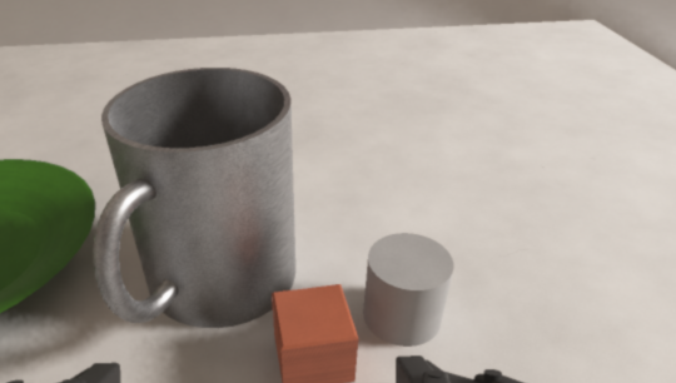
| the mug @ (200, 197) distance from lens | 21.2 cm |
| the cylinder @ (406, 288) to the mug @ (200, 197) straight line | 10.0 cm |
| the block @ (314, 337) depth from viewpoint | 21.8 cm |
| estimated depth of the cylinder @ (406, 288) | 23.5 cm |
| distance from camera to the spot at (536, 278) | 30.0 cm |
| farther object (the spot at (23, 147) | the spot at (632, 368)) | The spot at (23, 147) |
